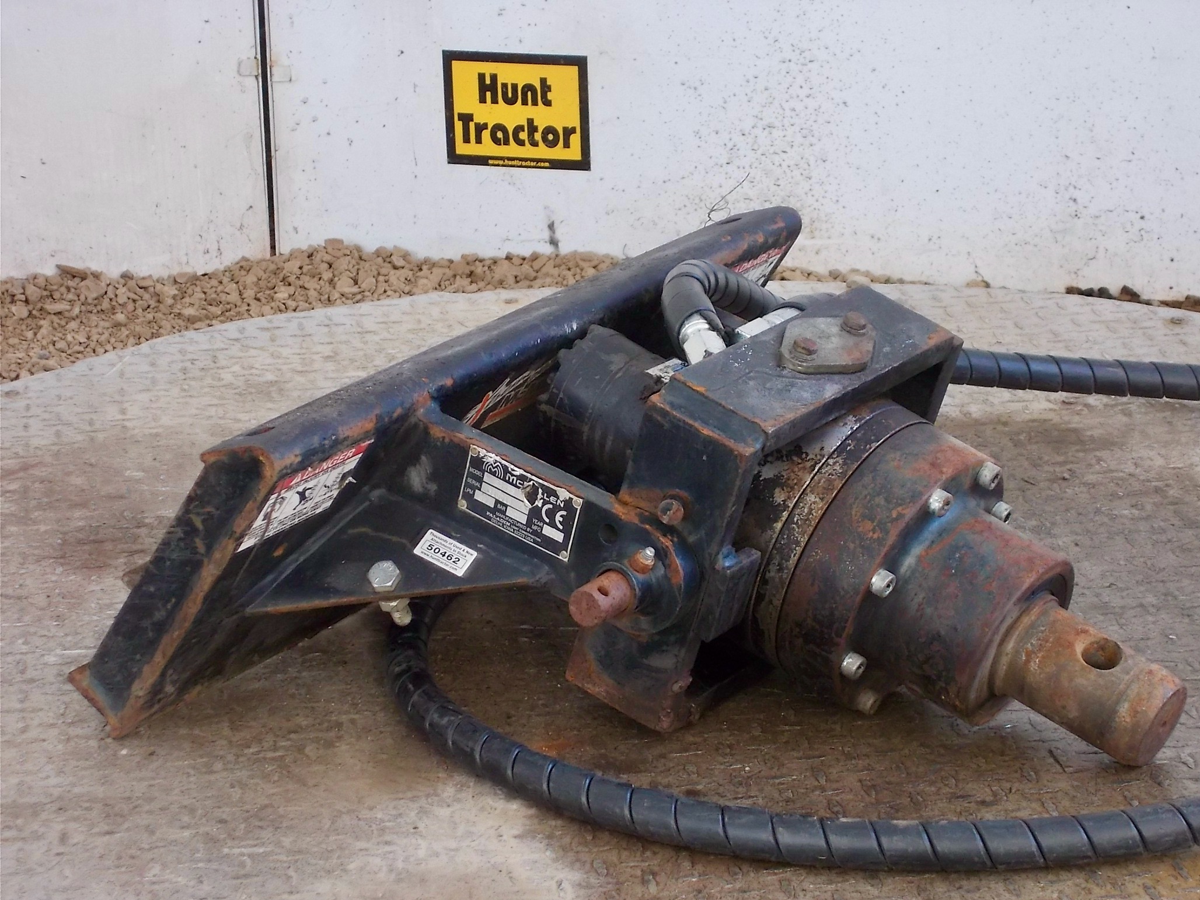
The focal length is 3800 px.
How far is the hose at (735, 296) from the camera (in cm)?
262.2
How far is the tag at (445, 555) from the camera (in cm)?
248.7
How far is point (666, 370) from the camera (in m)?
2.546
